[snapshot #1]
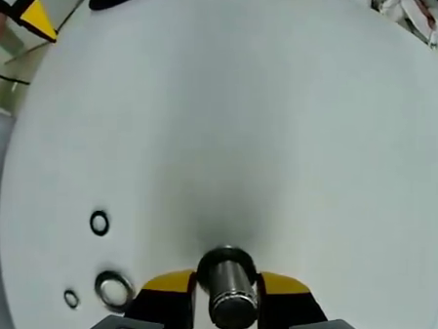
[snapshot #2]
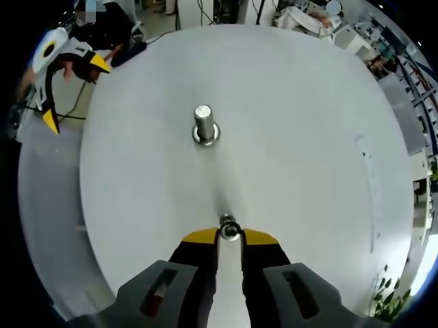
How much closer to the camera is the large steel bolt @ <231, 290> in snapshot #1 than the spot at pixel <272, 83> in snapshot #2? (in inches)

6.2 inches

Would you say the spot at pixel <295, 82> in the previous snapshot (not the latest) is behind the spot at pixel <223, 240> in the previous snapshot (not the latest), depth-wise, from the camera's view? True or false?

True

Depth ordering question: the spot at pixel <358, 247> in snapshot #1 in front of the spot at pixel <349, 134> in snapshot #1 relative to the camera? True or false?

True

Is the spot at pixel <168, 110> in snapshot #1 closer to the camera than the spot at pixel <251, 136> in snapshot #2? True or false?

True

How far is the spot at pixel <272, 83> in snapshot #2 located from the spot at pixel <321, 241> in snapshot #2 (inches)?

11.3 inches

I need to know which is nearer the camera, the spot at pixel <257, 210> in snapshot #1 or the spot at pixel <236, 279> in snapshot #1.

The spot at pixel <236, 279> in snapshot #1

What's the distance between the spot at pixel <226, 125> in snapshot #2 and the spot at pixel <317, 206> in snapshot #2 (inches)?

7.2 inches

